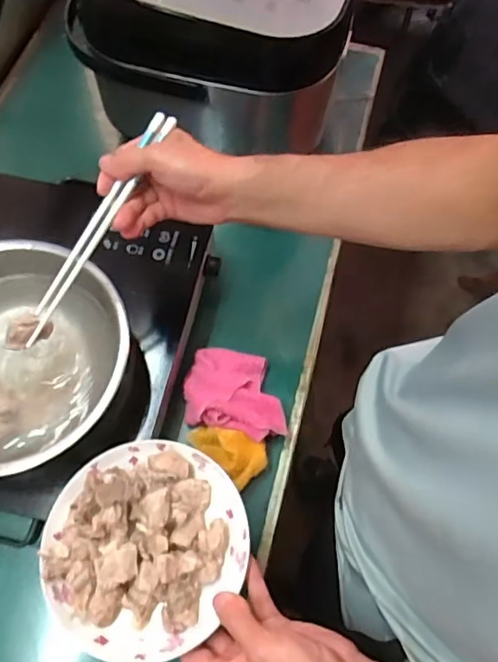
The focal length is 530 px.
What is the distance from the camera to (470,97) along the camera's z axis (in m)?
1.619

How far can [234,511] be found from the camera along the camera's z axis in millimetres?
478

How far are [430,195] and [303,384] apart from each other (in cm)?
29.8

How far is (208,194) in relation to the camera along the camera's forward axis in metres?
0.450

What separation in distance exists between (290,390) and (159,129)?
0.877 m

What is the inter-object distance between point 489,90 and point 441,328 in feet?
2.411

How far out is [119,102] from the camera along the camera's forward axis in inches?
27.38

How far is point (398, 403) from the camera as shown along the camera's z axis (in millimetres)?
402

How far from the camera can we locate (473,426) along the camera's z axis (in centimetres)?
30.3

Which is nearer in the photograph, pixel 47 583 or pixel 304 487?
pixel 47 583

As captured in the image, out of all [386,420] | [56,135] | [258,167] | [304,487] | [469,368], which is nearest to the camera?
[469,368]

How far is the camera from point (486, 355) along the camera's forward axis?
0.302 meters

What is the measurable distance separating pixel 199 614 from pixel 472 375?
302 millimetres

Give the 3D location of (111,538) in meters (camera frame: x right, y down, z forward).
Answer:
(-0.119, 0.180, 0.459)

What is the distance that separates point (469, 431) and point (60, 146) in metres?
0.721

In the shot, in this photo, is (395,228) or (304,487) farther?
(304,487)

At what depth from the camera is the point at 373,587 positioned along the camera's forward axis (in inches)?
15.78

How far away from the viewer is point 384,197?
17.26 inches

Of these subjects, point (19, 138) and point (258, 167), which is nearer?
point (258, 167)

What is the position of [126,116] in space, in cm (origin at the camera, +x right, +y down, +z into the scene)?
(-16.7, -29.2, 71.5)

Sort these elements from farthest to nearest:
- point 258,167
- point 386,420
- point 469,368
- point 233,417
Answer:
1. point 233,417
2. point 258,167
3. point 386,420
4. point 469,368

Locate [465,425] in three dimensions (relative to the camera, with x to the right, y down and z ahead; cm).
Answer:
(12.7, 5.6, 31.0)

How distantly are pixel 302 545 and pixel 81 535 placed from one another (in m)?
0.947
